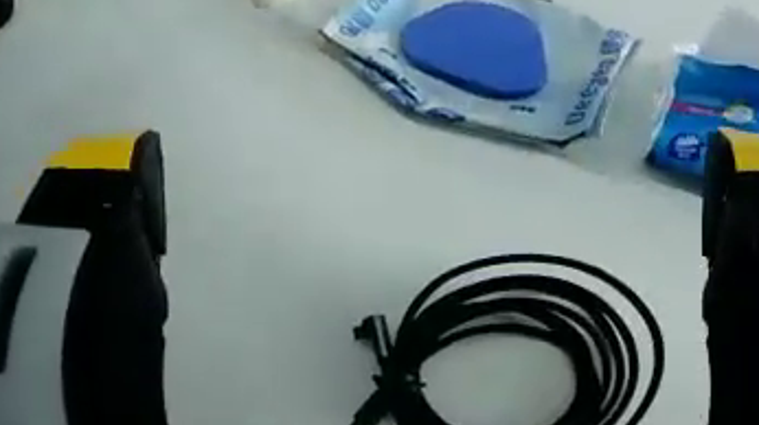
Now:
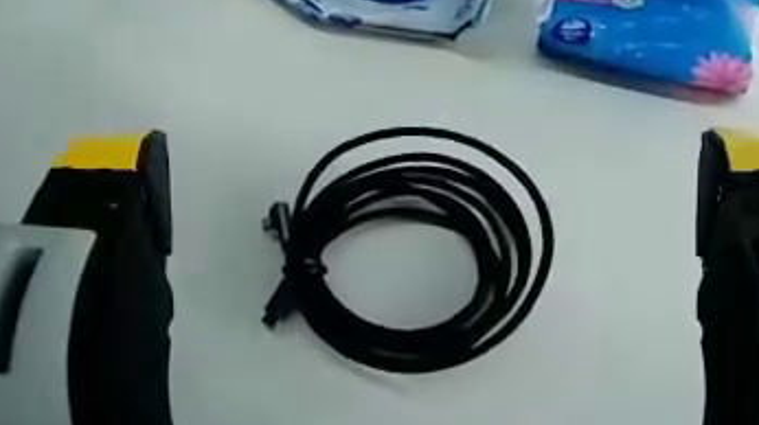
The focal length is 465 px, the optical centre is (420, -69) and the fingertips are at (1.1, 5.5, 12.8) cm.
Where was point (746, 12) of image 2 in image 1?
out of view
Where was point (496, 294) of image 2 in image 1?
[594, 408]
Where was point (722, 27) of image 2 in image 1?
out of view
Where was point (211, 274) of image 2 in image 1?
[295, 378]
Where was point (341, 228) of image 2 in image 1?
[442, 344]
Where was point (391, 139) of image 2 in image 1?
[509, 263]
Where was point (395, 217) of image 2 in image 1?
[498, 332]
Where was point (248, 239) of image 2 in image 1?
[339, 347]
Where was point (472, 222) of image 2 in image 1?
[578, 341]
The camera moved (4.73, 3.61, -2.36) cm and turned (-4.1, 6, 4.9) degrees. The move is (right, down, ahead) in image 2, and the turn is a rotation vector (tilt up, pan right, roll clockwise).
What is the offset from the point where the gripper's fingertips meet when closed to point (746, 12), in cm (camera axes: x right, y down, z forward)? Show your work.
Match in image 1: out of view, so can't triangulate
Estimated depth ~ 22.1 cm
Right of the camera ~ 19.2 cm
Down from the camera ~ 4.7 cm
From the fingertips = (right, down, depth) - fingertips = (19.2, 4.7, 22.1) - (1.1, 5.5, 12.8) = (18.1, -0.8, 9.3) cm
If I closed now, would that point be between the fingertips? no
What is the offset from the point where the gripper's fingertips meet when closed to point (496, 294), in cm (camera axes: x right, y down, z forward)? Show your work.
Match in image 1: (594, 408)
Lens distortion: too large to triangulate
Estimated depth ~ 15.6 cm
Right of the camera ~ 3.3 cm
Down from the camera ~ 15.9 cm
From the fingertips = (right, down, depth) - fingertips = (3.3, 15.9, 15.6) - (1.1, 5.5, 12.8) = (2.2, 10.4, 2.8) cm
If I closed now, would that point be between the fingertips? no
